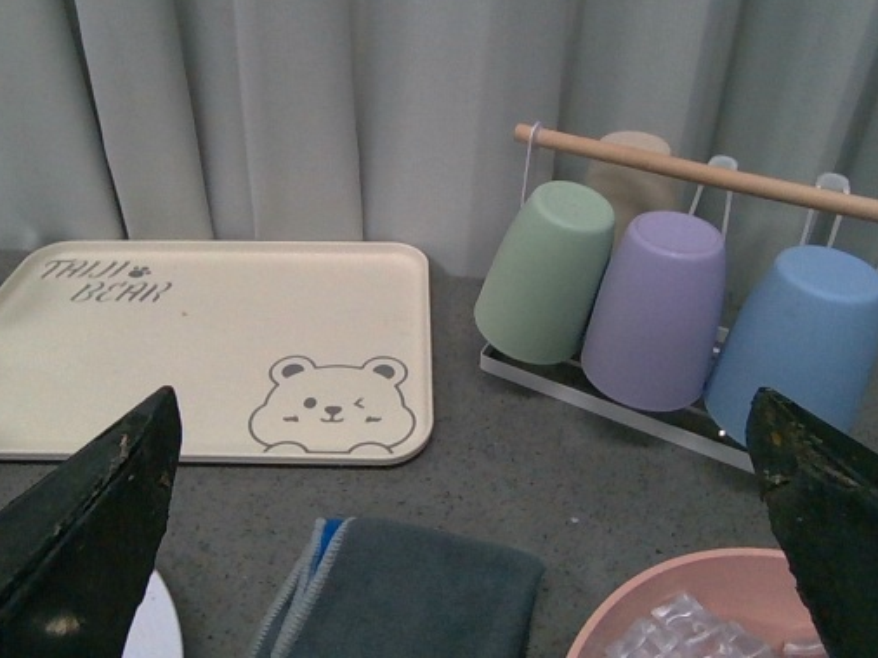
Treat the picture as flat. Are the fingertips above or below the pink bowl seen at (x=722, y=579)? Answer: Above
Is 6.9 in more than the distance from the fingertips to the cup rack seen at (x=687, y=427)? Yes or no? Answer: No
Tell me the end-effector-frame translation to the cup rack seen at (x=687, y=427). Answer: Right by 7.4 in, down by 10.3 in, forward by 10.3 in
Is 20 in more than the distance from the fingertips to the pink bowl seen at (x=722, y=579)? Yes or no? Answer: Yes
